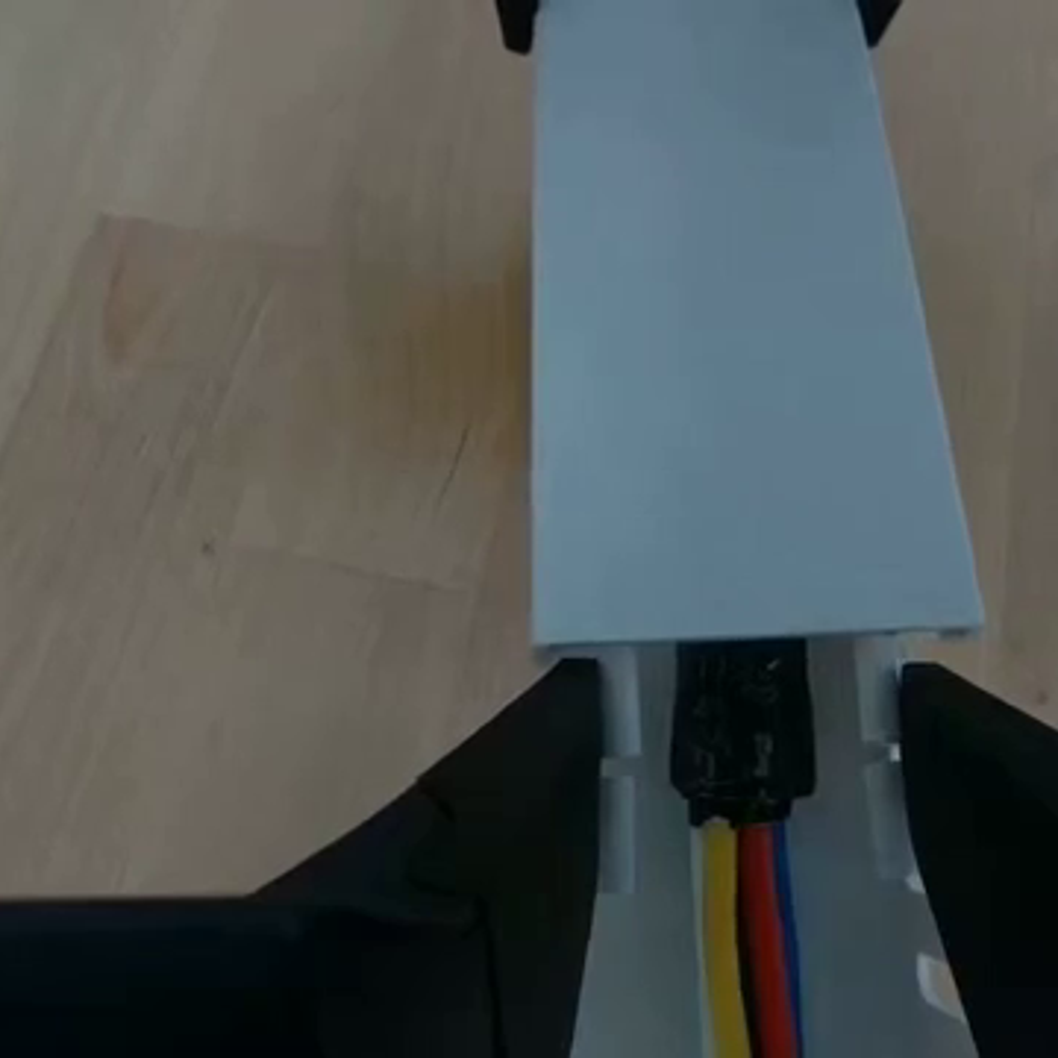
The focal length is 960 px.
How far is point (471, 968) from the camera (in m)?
0.06
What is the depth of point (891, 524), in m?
0.10
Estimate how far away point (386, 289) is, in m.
0.17
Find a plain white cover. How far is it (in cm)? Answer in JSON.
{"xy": [745, 474], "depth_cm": 10.8}
